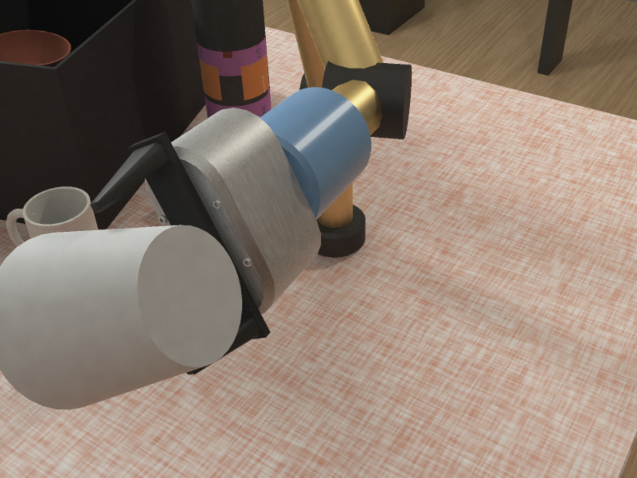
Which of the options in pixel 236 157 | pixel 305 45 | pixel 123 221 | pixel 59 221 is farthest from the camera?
pixel 123 221

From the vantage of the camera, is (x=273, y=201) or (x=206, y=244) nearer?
(x=206, y=244)

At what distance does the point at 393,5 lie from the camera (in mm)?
2760

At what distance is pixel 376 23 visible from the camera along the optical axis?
9.208ft

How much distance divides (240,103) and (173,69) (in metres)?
0.118

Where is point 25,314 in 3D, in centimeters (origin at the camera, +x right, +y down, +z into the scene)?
(-12.6, 3.2, 33.5)

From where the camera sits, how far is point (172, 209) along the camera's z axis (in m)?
0.396

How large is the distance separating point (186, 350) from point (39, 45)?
3.003 feet

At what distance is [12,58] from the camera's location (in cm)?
109.1

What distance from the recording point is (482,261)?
0.876 meters

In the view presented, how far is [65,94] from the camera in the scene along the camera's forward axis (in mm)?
818

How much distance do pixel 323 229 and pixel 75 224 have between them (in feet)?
0.875

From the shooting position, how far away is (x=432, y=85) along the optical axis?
3.929 ft

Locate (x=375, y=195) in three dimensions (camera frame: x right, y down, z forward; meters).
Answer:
(0.072, -0.055, 0.980)

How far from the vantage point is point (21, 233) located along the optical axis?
0.944 meters

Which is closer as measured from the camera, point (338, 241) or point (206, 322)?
point (206, 322)

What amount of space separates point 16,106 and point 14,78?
0.117ft
